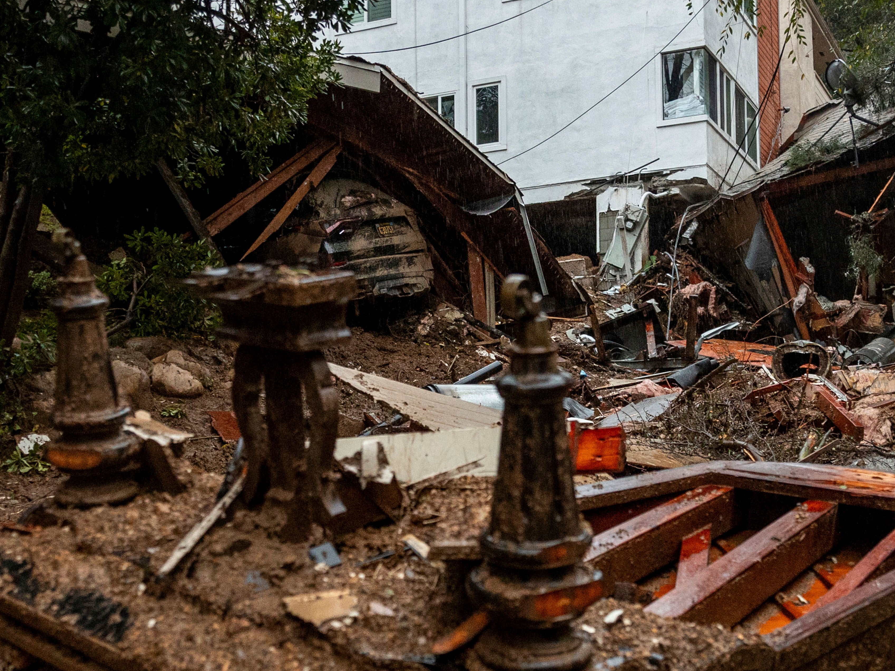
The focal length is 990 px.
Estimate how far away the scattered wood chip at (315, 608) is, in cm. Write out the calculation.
Edge pixels: (287, 610), (357, 600)
Actual span ≈ 15.9 cm
Span in the image = √((357 - 287)² + (610 - 600)²) = 71 px
Distance = focal length · actual span / span in the image = 990 · 15.9 / 71 = 221.7 cm
